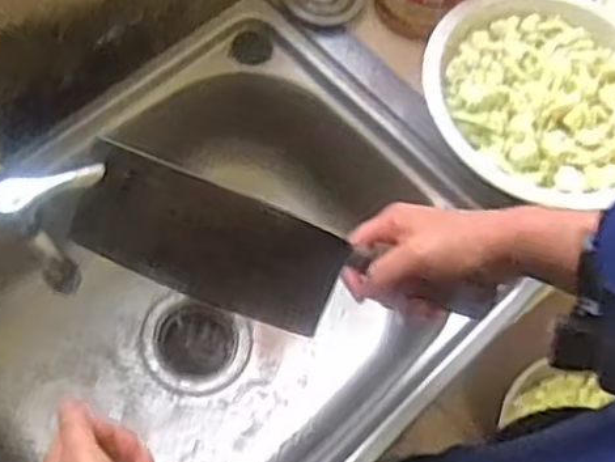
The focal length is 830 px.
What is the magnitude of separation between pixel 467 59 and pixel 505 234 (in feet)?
0.931

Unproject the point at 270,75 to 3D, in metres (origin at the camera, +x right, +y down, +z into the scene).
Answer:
(-0.037, -0.156, 0.823)

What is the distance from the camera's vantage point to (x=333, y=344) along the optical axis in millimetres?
883

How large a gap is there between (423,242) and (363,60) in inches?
13.06

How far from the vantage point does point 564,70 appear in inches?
30.95

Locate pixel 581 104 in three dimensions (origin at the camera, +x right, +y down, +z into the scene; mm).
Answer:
(249, -116, 773)

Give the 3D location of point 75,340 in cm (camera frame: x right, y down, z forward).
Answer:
(-23.3, 11.0, 83.2)

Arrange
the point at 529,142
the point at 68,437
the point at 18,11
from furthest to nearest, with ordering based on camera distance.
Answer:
the point at 529,142 → the point at 18,11 → the point at 68,437

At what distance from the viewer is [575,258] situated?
54.1cm

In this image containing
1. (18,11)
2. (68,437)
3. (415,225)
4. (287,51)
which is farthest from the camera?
(287,51)

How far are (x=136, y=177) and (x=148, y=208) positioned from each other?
29mm

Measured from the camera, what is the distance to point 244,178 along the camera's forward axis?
0.907 meters

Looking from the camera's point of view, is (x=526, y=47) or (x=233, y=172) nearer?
(x=526, y=47)

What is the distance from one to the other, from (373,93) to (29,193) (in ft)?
1.382

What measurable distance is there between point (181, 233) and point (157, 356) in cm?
29.7

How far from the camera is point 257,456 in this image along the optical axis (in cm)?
83.0

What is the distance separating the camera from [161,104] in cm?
81.8

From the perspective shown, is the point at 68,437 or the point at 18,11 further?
the point at 18,11

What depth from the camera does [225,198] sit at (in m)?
0.562

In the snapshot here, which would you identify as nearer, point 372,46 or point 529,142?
point 529,142

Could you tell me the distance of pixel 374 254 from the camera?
1.889 feet

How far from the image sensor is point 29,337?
2.689 ft

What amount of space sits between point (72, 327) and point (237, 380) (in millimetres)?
175
